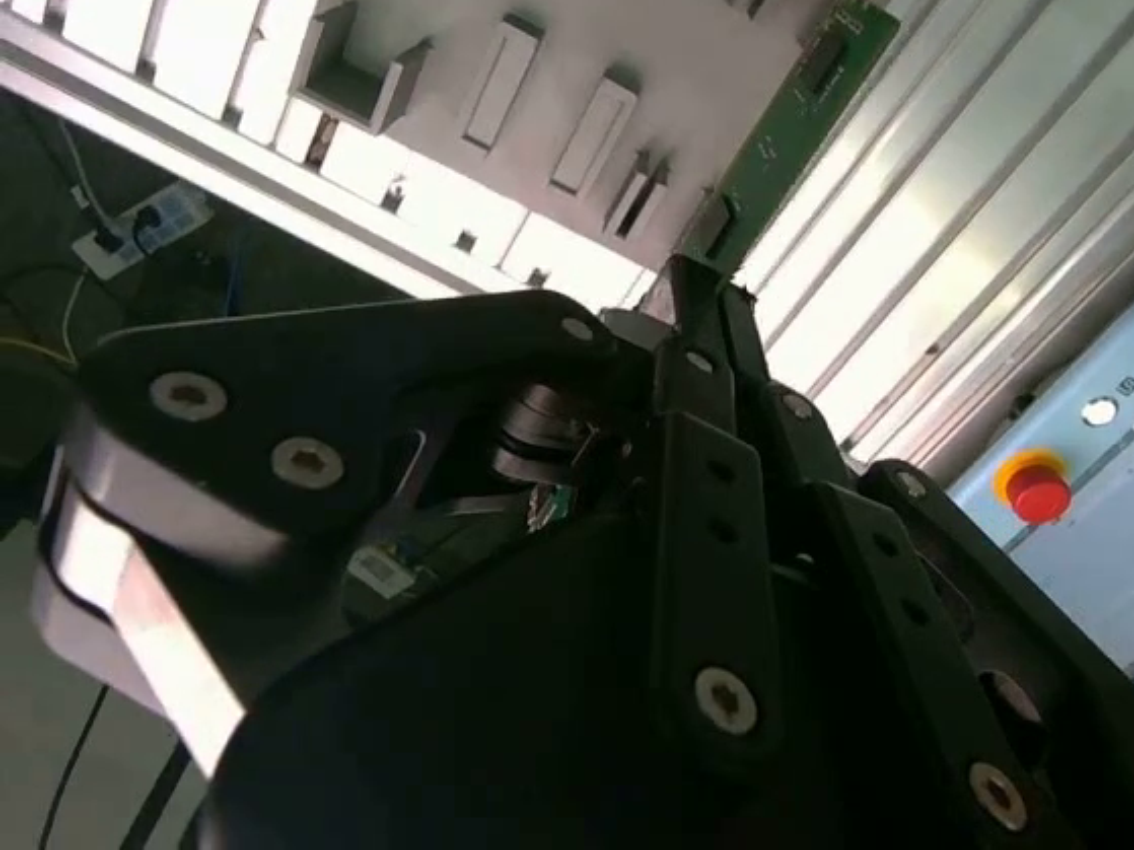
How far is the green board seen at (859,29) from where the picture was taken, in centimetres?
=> approximately 15.6 centimetres
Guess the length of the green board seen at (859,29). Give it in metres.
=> approximately 0.058 metres
